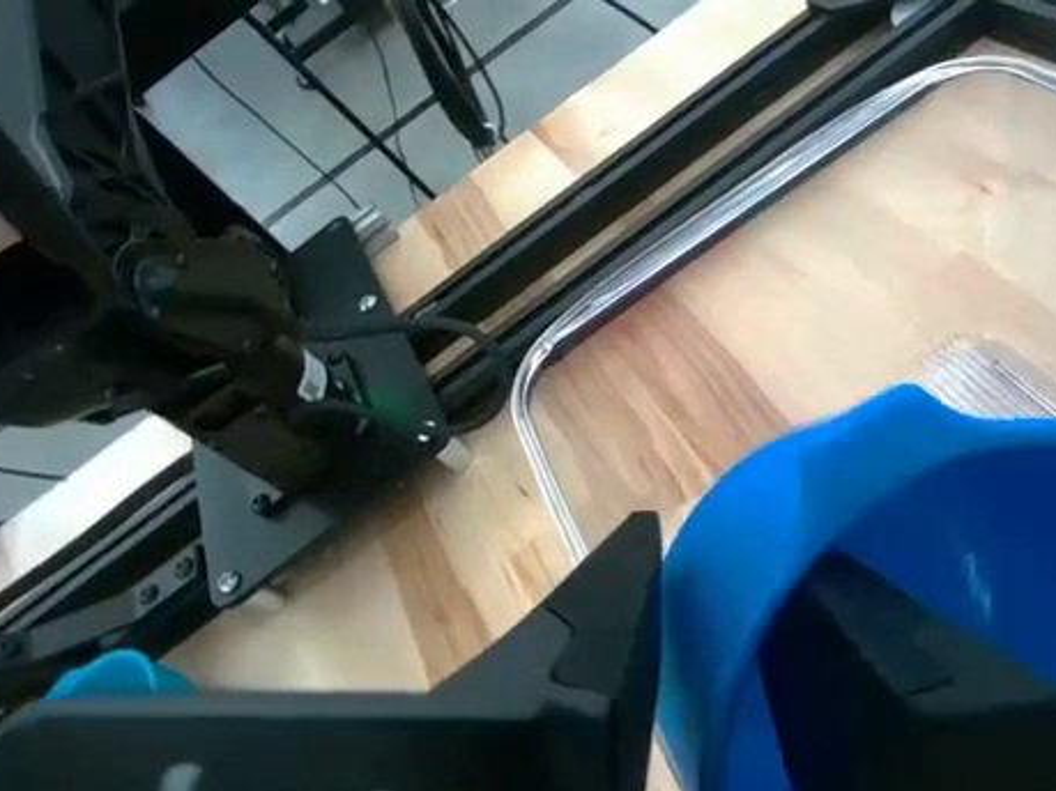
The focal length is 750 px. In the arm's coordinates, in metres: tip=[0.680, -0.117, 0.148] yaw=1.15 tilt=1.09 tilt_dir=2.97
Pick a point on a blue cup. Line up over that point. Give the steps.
Blue cup: at (1029, 520)
Where the gripper would land: (889, 766)
Error right in the picture ≈ 0.044 m
Error up in the picture ≈ 0.008 m
Picture right, in the arm's axes = (cos(yaw), sin(yaw)) = (cos(1.15), sin(1.15)) = (0.408, 0.913)
Picture up, in the arm's axes = (-sin(yaw), cos(yaw)) = (-0.913, 0.408)
Move = error right × picture right + error up × picture up = 0.044 × (0.408, 0.913) + 0.008 × (-0.913, 0.408) = (0.011, 0.043) m
Target = tip + move = (0.680, -0.117) + (0.011, 0.043) = (0.691, -0.074) m
Distance to move = √(0.011² + 0.043²) = 0.044 m
Lined up before the move (within 0.02 m)? 0.044 ≥ 0.02, so no
